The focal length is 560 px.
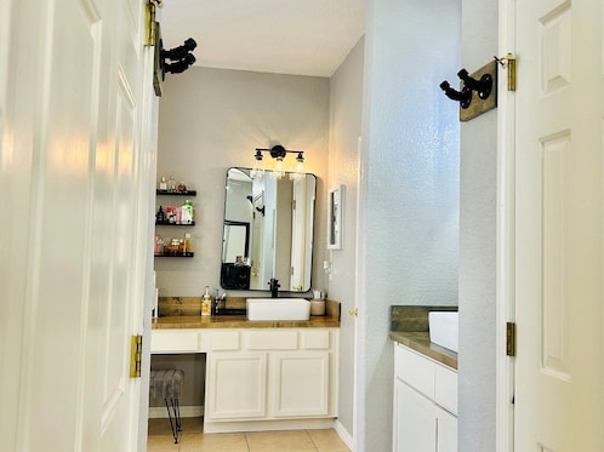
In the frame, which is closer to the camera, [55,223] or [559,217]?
[55,223]

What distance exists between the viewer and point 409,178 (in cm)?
303

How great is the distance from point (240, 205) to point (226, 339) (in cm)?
118

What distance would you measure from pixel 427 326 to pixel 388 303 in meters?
0.24

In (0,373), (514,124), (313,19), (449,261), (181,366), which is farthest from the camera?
(181,366)

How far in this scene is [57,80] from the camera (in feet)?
1.59

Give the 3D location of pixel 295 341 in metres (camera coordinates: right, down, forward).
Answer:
(-0.05, 0.86, 4.17)

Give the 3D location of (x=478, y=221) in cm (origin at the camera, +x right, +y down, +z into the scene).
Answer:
(57, -2, 179)

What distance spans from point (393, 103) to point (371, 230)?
705 millimetres

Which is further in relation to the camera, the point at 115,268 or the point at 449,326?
the point at 449,326

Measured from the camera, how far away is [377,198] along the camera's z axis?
2.98 metres

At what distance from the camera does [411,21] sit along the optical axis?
10.0ft

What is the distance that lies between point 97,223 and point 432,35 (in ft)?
9.09

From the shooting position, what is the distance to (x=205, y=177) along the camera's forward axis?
468cm

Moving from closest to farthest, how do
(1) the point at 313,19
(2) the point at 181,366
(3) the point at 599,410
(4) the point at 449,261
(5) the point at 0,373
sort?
1. (5) the point at 0,373
2. (3) the point at 599,410
3. (4) the point at 449,261
4. (1) the point at 313,19
5. (2) the point at 181,366

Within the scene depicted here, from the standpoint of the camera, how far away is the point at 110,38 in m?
0.75

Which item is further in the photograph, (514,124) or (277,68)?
(277,68)

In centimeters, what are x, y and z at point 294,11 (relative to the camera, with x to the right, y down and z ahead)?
(-5, -137, 355)

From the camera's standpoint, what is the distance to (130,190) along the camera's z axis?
1068 mm

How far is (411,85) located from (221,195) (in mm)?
2172

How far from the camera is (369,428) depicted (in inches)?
116

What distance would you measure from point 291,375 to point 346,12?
2571 mm

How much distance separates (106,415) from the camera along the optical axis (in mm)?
888
